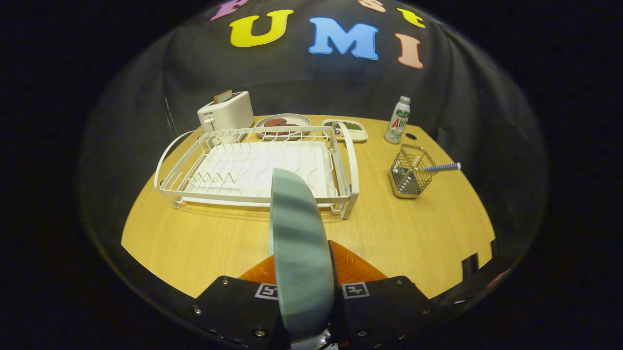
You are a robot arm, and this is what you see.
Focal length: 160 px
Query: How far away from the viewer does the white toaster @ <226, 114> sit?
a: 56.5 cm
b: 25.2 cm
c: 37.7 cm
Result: c
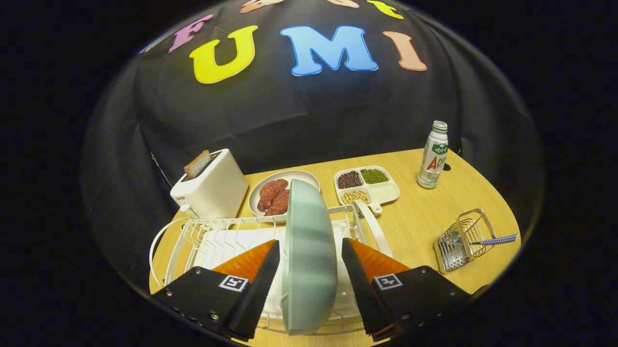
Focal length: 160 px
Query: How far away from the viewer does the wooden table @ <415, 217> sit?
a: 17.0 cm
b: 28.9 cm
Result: b
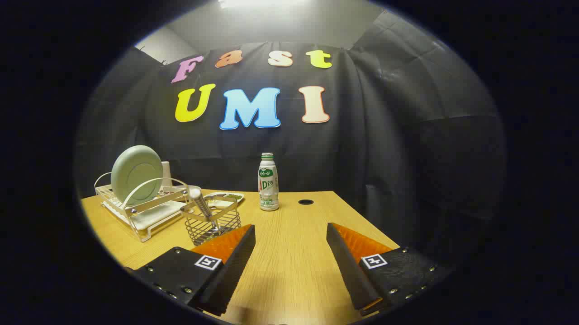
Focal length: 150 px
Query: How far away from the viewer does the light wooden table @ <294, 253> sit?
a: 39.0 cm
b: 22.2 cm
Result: b
